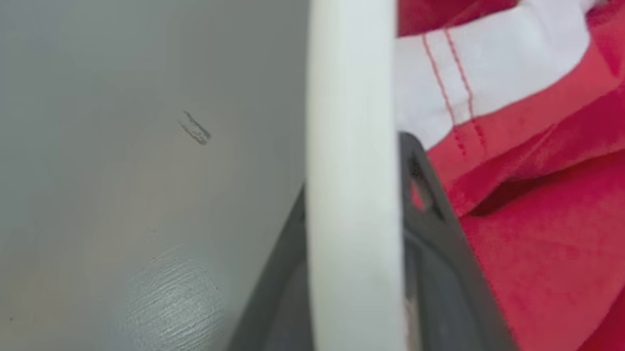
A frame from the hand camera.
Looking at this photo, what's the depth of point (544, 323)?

14.2 centimetres

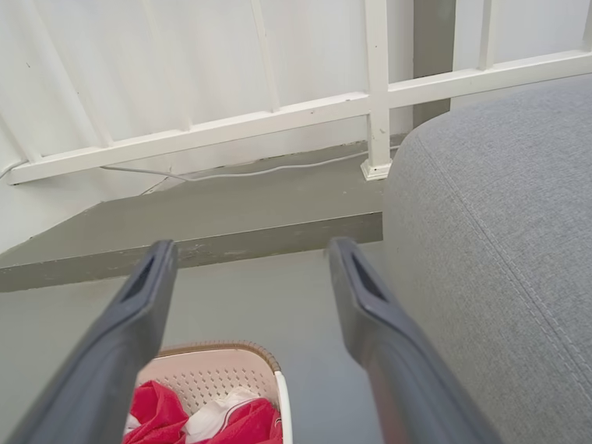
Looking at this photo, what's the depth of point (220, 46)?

91.7 centimetres

